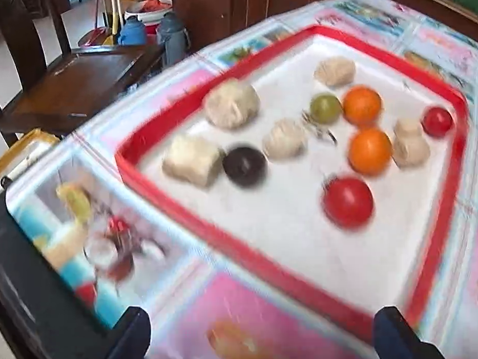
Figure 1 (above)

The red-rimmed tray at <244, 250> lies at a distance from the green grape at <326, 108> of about six inches.
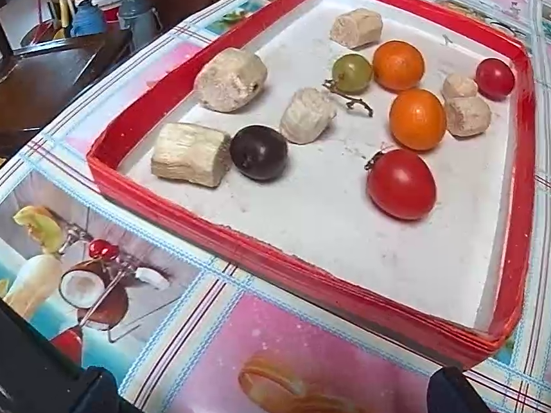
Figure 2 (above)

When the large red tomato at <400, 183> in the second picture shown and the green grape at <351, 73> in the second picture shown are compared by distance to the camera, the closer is the large red tomato.
